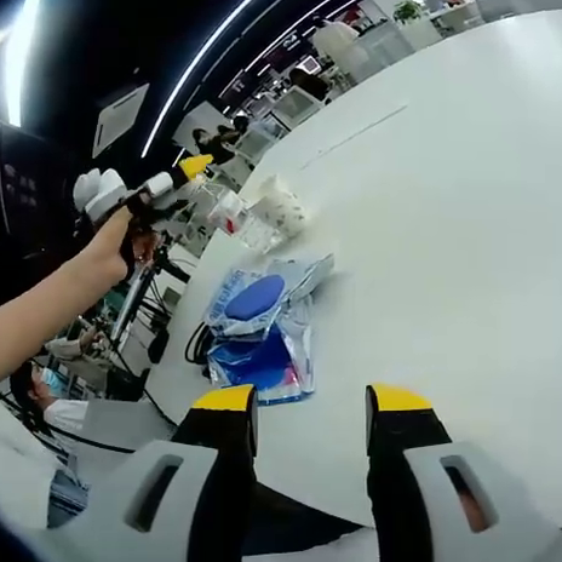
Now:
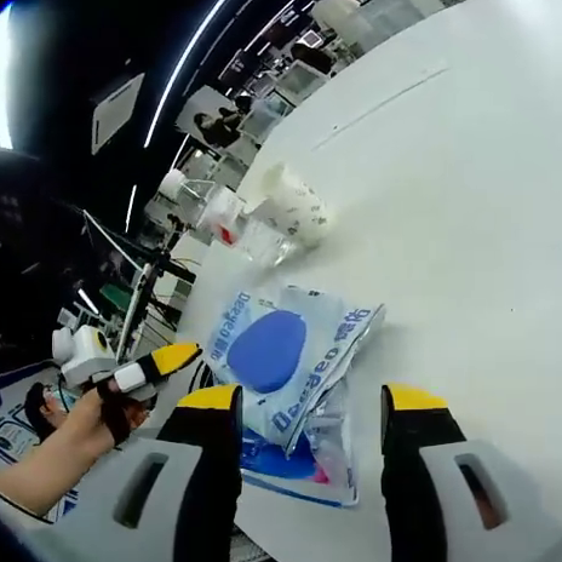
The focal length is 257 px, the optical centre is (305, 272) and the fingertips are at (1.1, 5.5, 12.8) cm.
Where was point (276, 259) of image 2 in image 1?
[266, 249]
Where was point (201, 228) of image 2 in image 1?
[210, 221]
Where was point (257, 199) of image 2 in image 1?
[255, 198]
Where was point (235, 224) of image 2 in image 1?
[238, 217]
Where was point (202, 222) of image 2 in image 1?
[213, 214]
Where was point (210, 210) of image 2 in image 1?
[220, 205]
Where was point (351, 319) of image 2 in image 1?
[313, 266]
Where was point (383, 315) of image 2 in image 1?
[332, 261]
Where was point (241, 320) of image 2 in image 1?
[236, 288]
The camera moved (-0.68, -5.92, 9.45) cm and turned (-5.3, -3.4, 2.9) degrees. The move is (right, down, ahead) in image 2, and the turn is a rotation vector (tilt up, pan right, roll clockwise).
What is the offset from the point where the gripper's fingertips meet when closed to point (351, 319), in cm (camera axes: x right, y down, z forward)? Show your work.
Same point in image 1: (313, 266)
Lens distortion: small
Corrected for the turn = (313, 266) rotated by (5.3, 3.4, -2.9) degrees = (327, 241)
Shift in y = 241 − 319 = -78 px
Pixels from centre = 241 − 272 = -31 px
Depth = (focal length × move down − pixels from centre × move ahead) ÷ shift = (257 × (-5.92) − (-31) × 9.45) ÷ (-78) = (-1521.44 − (-292.95)) ÷ (-78) = -1228.49 ÷ (-78) = 15.7 cm
Right of the camera = (x − centre x) × depth ÷ focal length = (351 − 305) × 15.7 ÷ 257 = 2.8 cm
Down from the camera = (y − centre y) × depth ÷ focal length = (319 − 272) × 15.7 ÷ 257 = 2.9 cm
From the fingertips = (right, down, depth) − fingertips = (2.8, 2.9, 15.7) − (1.1, 5.5, 12.8) = (1.7, -2.6, 2.9) cm
Would the fingertips close on that exact spot? no
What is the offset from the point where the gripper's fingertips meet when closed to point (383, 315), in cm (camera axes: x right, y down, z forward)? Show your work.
Same point in image 1: (332, 261)
Lens distortion: small
Corrected for the turn = (332, 261) rotated by (5.3, 3.4, -2.9) degrees = (347, 235)
Shift in y = 235 − 315 = -80 px
Pixels from centre = 235 − 272 = -37 px
Depth = (focal length × move down − pixels from centre × move ahead) ÷ shift = (257 × (-5.92) − (-37) × 9.45) ÷ (-80) = (-1521.44 − (-349.65)) ÷ (-80) = -1171.79 ÷ (-80) = 14.6 cm
Right of the camera ≈ 4.6 cm
Down from the camera ≈ 2.6 cm
From the fingertips = (right, down, depth) − fingertips = (4.6, 2.6, 14.6) − (1.1, 5.5, 12.8) = (3.5, -2.9, 1.8) cm
Would the fingertips close on that exact spot? no
